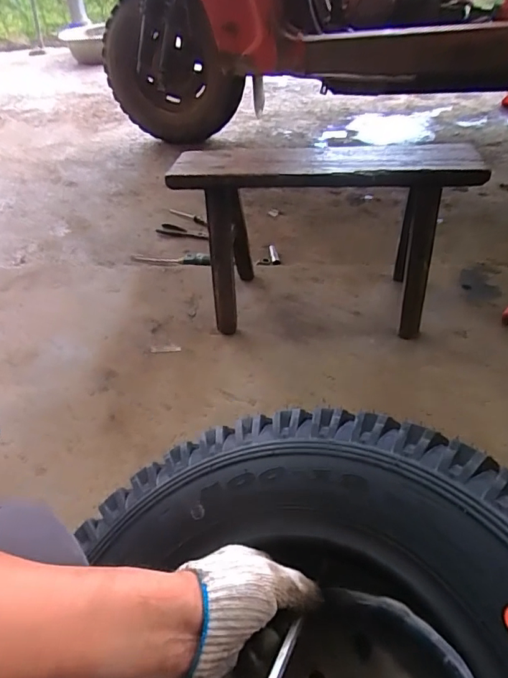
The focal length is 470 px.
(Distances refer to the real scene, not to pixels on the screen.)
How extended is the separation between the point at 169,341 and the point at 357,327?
0.384 meters

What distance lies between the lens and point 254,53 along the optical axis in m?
1.268

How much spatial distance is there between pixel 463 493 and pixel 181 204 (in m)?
1.298

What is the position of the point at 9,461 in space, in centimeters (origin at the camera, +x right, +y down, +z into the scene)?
(-39.2, 19.6, 75.5)

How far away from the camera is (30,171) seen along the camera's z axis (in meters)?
1.786

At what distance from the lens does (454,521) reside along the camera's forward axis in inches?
13.57

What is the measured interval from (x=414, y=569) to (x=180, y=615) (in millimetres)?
173

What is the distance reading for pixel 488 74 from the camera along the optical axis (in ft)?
4.219

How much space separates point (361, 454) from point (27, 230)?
1387 millimetres

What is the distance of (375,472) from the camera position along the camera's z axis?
387mm

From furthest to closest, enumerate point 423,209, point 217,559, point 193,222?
point 193,222 > point 423,209 > point 217,559

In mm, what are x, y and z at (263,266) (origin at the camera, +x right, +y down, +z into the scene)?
(24, -182, 1183)

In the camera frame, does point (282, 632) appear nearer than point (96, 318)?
Yes

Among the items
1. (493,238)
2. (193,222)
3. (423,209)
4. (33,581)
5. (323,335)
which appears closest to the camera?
(33,581)

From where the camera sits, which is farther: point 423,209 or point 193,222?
point 193,222

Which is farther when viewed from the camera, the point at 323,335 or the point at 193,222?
the point at 193,222

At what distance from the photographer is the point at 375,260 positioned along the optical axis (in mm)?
1148

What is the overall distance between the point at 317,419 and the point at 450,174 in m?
0.562

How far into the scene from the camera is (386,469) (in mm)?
386

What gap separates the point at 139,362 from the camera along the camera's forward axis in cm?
92.8

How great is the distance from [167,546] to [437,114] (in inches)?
90.32

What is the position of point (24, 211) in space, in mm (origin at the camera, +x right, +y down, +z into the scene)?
(-749, -416, 1536)

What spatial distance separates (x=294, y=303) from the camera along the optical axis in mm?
1040
